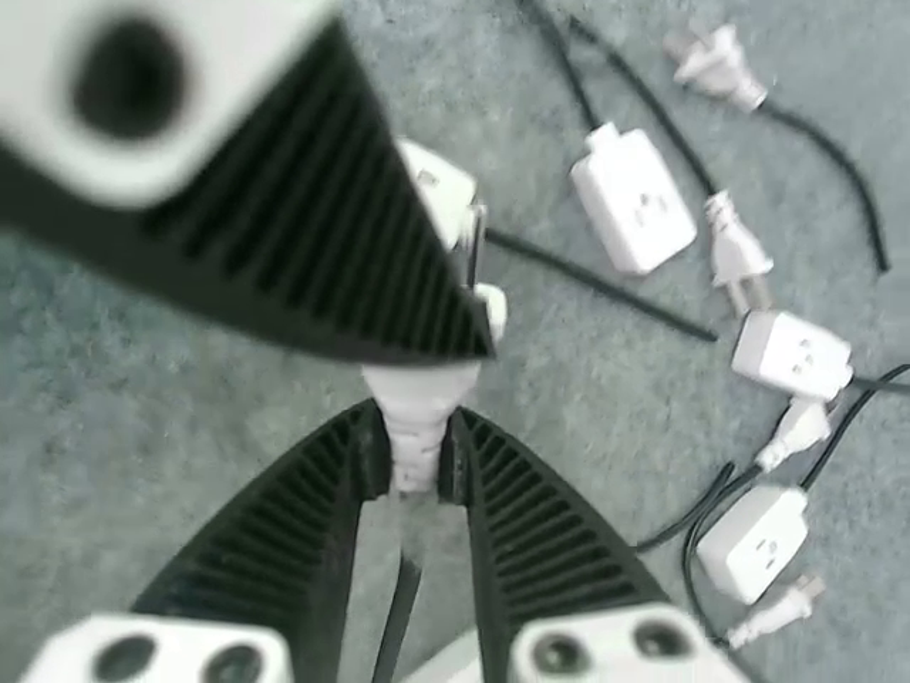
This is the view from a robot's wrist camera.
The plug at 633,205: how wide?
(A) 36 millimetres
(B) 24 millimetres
A
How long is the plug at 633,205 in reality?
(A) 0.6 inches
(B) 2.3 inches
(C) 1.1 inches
B
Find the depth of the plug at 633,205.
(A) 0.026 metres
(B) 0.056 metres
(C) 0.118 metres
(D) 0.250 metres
D
